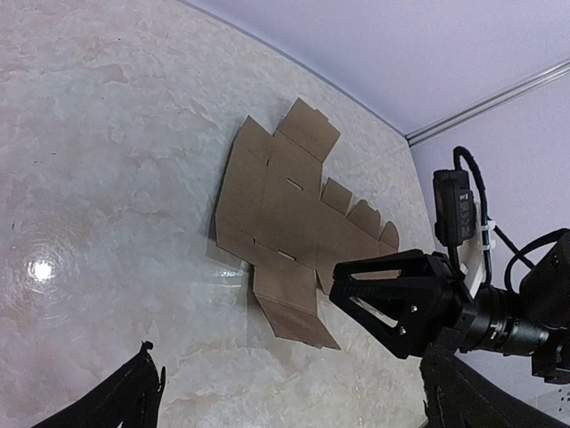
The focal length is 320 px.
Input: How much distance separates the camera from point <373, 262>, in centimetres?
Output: 24.6 cm.
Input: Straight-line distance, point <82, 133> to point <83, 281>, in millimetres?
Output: 135 mm.
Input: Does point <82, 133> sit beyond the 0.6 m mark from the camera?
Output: Nope.
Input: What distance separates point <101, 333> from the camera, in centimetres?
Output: 20.9 cm.
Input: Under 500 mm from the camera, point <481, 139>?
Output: Nope.
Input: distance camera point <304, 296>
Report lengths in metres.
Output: 0.373 m.
